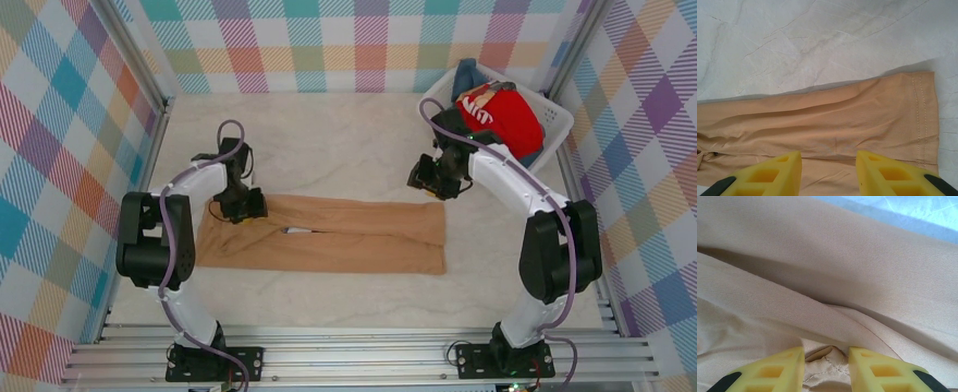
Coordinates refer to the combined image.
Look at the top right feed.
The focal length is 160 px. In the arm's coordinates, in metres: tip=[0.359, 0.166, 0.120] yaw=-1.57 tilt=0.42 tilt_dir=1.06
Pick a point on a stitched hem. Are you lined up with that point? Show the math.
Stitched hem: at (920, 122)
Spot straight below the gripper: (860, 106)
Gap right in the picture: about 0.064 m
Gap up in the picture: about -0.012 m
Picture right, in the arm's axes = (cos(yaw), sin(yaw)) = (cos(-1.57), sin(-1.57)) = (0.001, -1.000)
Picture up, in the arm's axes = (-sin(yaw), cos(yaw)) = (1.000, 0.001)
Move = gap right * picture right + gap up * picture up = 0.064 * (0.001, -1.000) + (-0.012) * (1.000, 0.001) = (-0.012, -0.064) m
Goal = tip + move = (0.359, 0.166) + (-0.012, -0.064) = (0.347, 0.102) m
Length of the move = sqrt((-0.012)^2 + (-0.064)^2) = 0.065 m
Lined up (within 0.02 m)? 0.065 >= 0.02, so no
